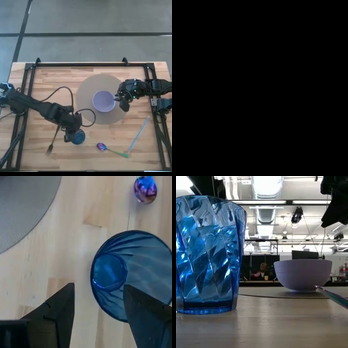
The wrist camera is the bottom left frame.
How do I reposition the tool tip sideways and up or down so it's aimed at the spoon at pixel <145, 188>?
Right: 8.3 cm, up: 8.4 cm.

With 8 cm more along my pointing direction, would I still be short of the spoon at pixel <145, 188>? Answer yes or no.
Yes.

